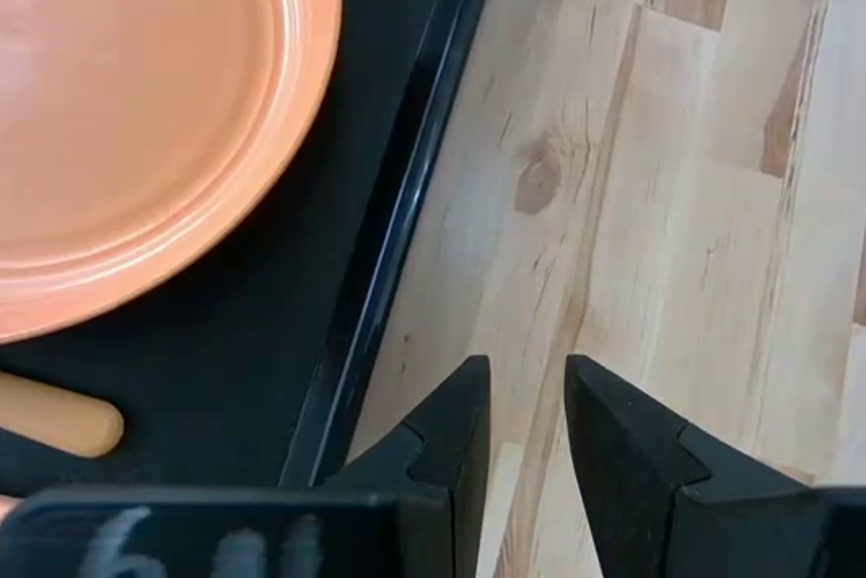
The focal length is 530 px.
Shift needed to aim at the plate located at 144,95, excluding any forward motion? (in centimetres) 14.6 left, 5.7 up
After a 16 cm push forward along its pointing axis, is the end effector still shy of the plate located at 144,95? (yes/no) No
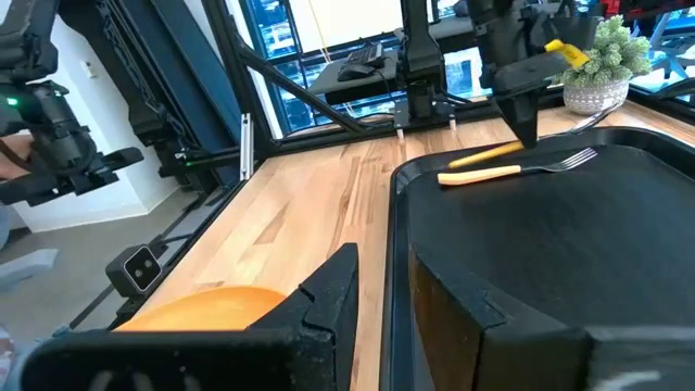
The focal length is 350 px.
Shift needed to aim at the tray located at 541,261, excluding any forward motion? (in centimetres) 16.7 right, 11.9 down
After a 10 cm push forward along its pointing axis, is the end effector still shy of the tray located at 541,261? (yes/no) Yes
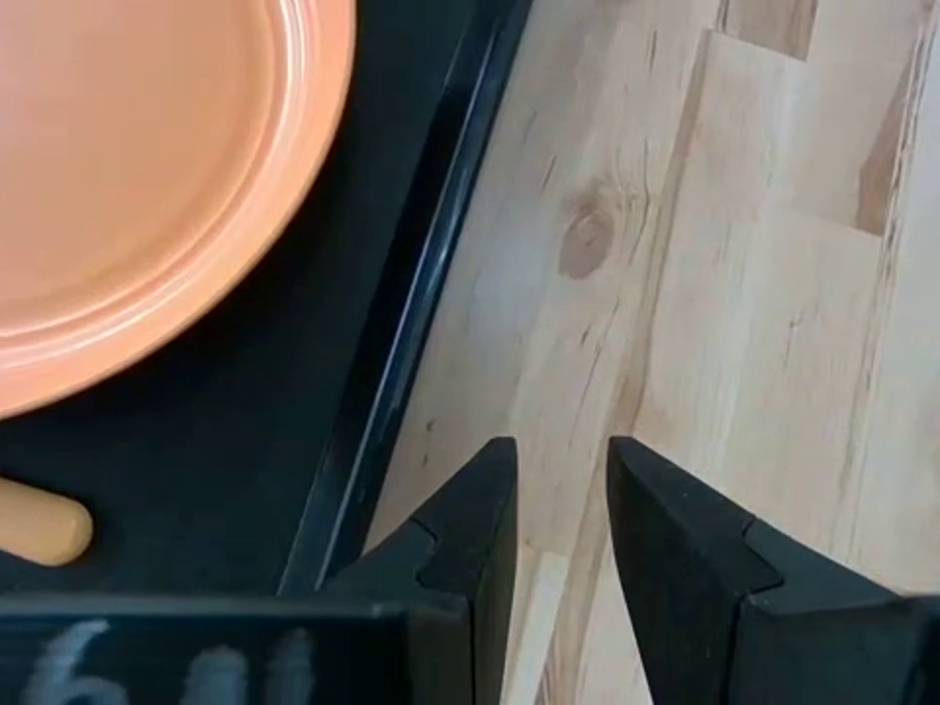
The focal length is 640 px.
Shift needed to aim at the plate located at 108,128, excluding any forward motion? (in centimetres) 14.6 left, 5.6 up
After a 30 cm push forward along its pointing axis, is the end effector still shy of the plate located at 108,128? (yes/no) No
